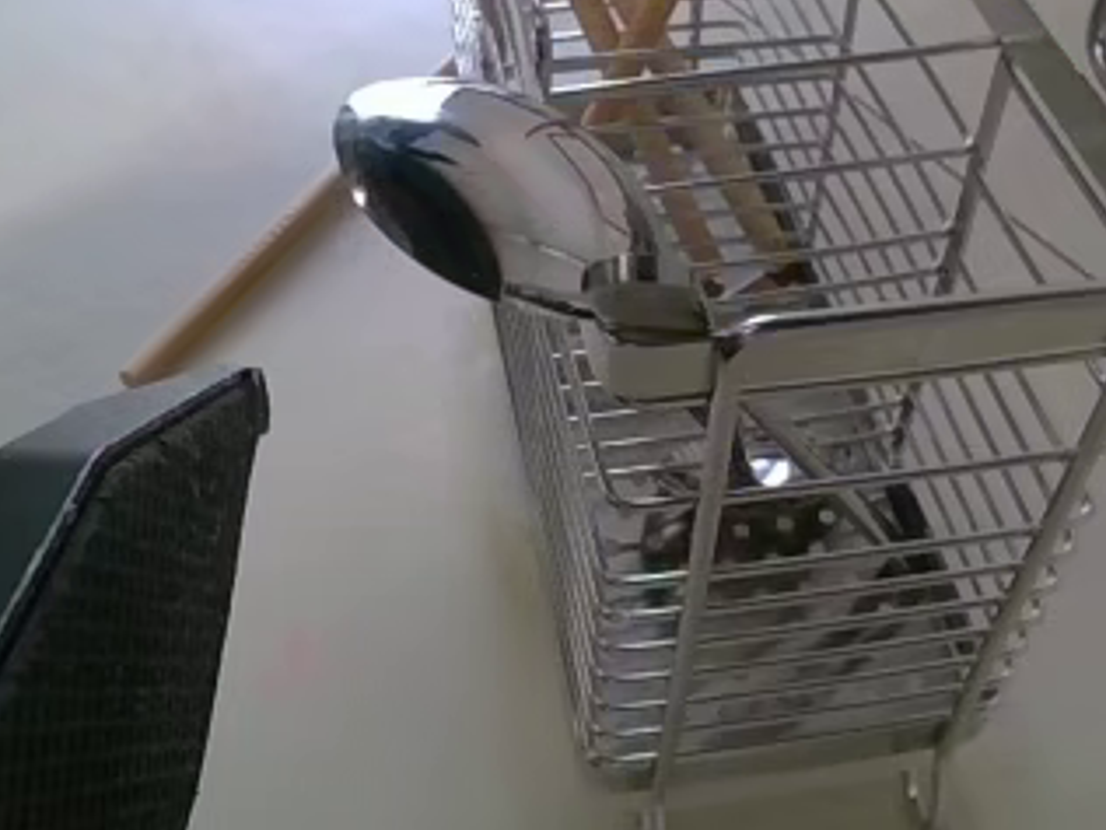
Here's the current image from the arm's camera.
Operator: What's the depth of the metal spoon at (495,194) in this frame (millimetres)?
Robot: 172
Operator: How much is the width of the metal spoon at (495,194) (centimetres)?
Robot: 2.5
